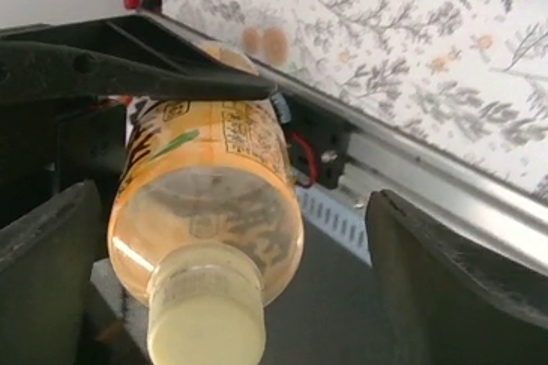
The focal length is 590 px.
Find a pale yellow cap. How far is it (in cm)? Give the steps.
Position in the image: (207, 326)
Edge pixels: (149, 317), (263, 317)
Span in pixels = 263 − 149 = 114 px
Physical span ≈ 2.8 cm
Depth = focal length × physical span ÷ span in pixels = 590 × 2.8 ÷ 114 = 14.5 cm
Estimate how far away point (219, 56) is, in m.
0.29
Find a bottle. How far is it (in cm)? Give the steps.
Position in the image: (207, 215)
Edge pixels: (108, 247), (302, 244)
Span in pixels = √((302 − 108)² + (247 − 244)²) = 194 px
Physical span ≈ 6.1 cm
Depth = focal length × physical span ÷ span in pixels = 590 × 6.1 ÷ 194 = 18.6 cm
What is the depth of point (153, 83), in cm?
23.2
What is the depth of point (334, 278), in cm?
58.3
